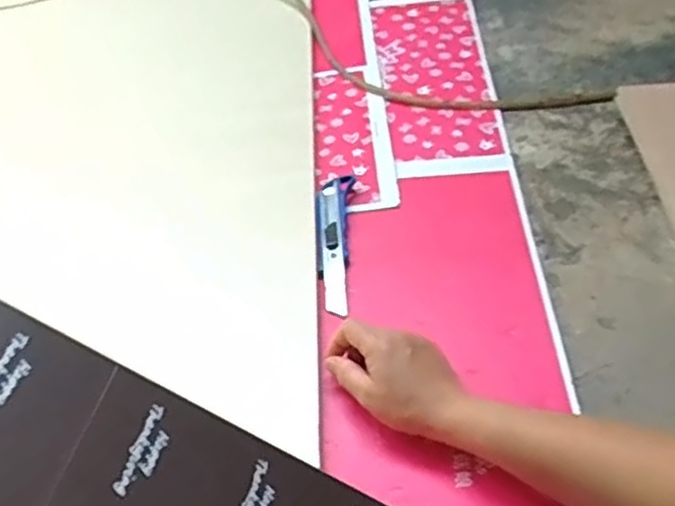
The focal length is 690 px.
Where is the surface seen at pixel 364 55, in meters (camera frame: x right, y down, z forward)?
(0.041, -0.301, 1.044)

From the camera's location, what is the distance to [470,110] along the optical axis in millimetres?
949

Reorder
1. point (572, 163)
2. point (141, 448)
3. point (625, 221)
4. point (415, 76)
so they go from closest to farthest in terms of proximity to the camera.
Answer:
point (141, 448) → point (625, 221) → point (572, 163) → point (415, 76)

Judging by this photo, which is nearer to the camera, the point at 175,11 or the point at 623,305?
the point at 623,305

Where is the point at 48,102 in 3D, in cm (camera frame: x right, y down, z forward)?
(-48.2, -25.1, 113.9)

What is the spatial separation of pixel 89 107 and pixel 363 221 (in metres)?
0.60

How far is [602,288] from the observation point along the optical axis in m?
0.69

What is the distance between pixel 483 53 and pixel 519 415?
0.71 metres

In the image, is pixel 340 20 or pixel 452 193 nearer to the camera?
pixel 452 193

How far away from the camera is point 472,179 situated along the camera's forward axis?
0.81 m

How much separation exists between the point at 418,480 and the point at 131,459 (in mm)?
265

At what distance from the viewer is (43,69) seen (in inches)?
46.83

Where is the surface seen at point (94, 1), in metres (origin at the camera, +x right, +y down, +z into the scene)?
(-0.429, -0.445, 1.210)

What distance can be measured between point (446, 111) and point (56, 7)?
745 mm

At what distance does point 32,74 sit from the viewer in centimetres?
117.8

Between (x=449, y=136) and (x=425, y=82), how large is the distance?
132 millimetres

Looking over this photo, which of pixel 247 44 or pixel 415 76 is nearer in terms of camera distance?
pixel 415 76

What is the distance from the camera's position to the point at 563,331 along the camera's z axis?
652 mm

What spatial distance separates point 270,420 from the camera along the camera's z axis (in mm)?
628

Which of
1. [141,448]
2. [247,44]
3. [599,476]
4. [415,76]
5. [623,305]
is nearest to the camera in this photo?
[141,448]

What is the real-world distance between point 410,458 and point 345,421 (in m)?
0.06

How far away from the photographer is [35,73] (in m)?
1.18

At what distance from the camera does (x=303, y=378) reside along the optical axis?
24.64 inches
